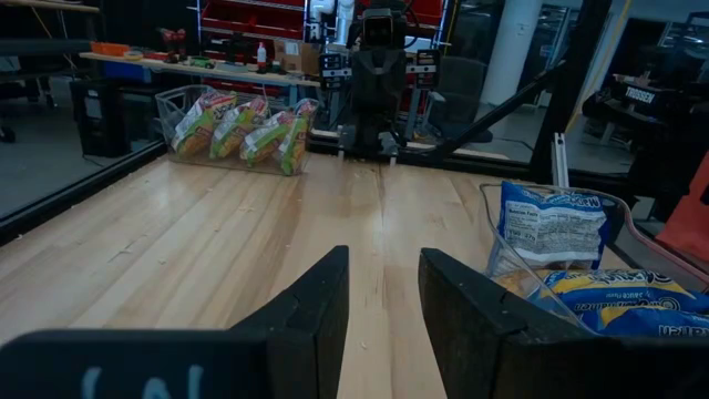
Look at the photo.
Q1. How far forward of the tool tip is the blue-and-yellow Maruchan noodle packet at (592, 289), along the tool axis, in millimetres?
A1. Approx. 148 mm

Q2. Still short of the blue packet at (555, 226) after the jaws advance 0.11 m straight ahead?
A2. Yes

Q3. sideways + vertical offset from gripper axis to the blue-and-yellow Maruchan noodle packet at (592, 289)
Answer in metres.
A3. Right: 0.178 m and down: 0.107 m

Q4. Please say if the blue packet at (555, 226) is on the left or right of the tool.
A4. Right

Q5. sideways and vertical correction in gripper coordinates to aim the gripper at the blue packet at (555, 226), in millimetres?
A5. Right: 192 mm and down: 92 mm

